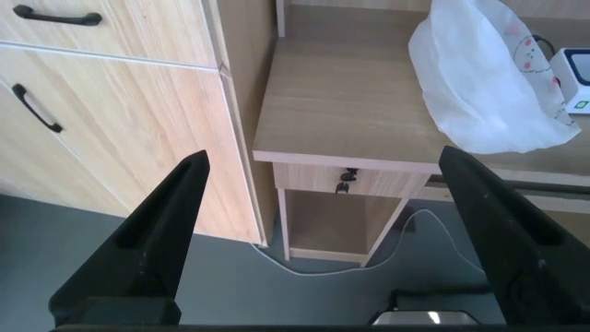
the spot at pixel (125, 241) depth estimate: 3.4 in
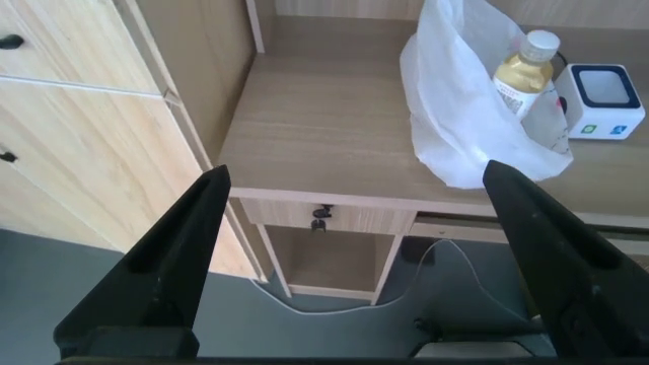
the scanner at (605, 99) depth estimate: 19.6 in
